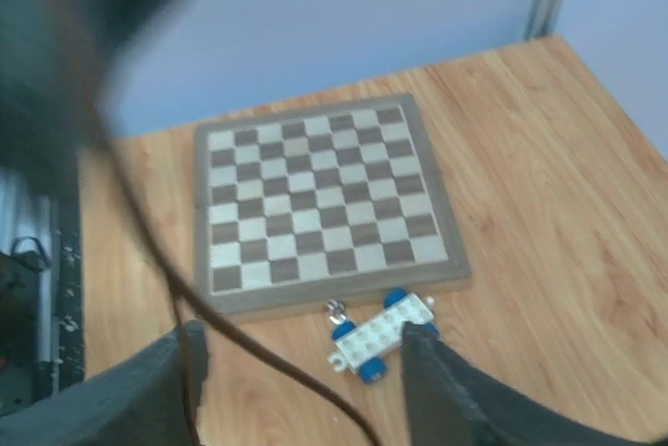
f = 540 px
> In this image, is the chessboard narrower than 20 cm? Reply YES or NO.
NO.
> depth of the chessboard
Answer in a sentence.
Relative to the camera, the chessboard sits at a depth of 59.9 cm.
